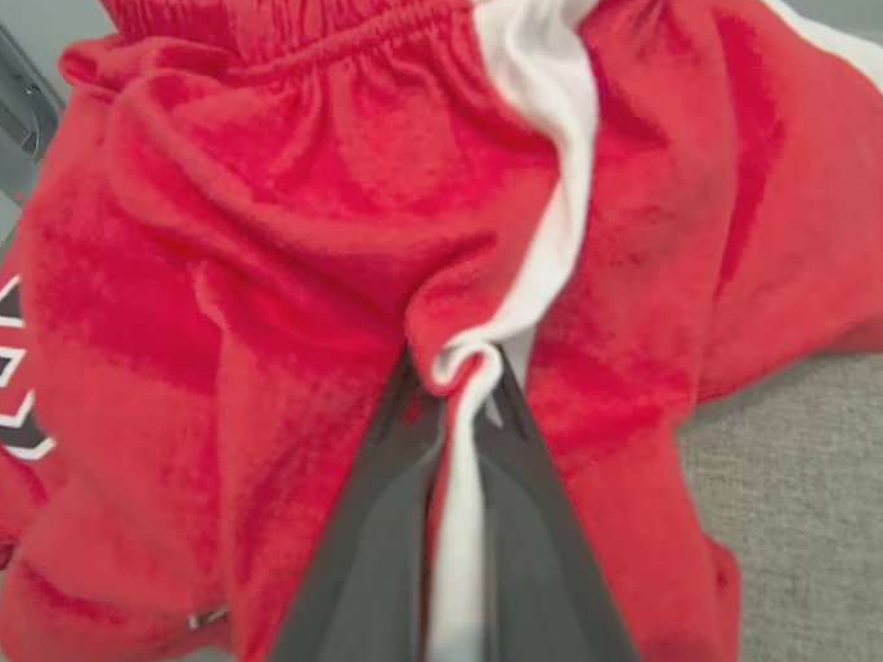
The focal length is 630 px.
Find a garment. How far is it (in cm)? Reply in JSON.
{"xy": [460, 129], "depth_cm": 9.8}
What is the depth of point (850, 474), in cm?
12.0
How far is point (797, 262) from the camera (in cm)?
12.1
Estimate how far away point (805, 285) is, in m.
0.121
